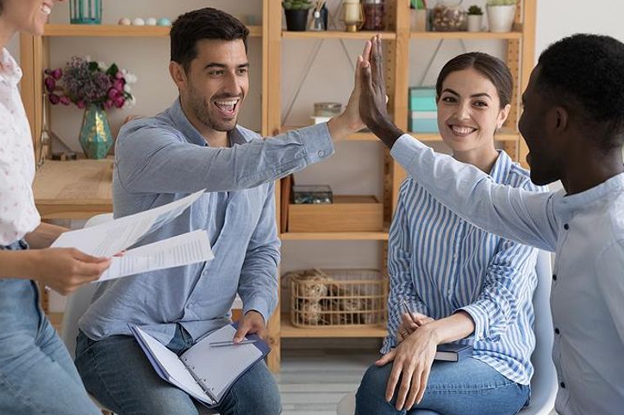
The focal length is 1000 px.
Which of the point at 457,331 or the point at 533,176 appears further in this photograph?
the point at 457,331

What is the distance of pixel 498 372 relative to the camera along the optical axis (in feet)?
7.02

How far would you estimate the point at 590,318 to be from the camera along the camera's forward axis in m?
1.57

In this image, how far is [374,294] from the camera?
4079mm

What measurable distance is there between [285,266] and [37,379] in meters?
2.75

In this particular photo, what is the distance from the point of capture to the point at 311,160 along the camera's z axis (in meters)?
2.01

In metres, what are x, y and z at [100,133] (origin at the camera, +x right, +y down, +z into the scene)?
(-0.82, -0.29, 3.83)

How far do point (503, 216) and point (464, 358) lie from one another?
1.31ft

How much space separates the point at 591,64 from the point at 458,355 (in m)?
0.82

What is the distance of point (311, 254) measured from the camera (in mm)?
4206

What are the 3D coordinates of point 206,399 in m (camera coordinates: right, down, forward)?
(-0.22, 0.41, 2.10)

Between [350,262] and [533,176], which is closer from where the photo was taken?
[533,176]

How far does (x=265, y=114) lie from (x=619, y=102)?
7.56 feet

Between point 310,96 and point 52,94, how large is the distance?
103 cm

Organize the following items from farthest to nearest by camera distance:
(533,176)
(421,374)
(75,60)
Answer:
1. (75,60)
2. (421,374)
3. (533,176)

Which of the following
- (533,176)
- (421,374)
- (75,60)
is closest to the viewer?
(533,176)

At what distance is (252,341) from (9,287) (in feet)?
2.88

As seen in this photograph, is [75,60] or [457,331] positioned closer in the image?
[457,331]

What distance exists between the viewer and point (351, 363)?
4.02 m

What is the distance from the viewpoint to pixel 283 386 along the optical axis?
3759mm

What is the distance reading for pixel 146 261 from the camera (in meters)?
1.57

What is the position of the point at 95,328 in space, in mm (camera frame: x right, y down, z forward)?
(-480, 268, 2209)

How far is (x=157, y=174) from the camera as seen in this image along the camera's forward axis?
2171mm
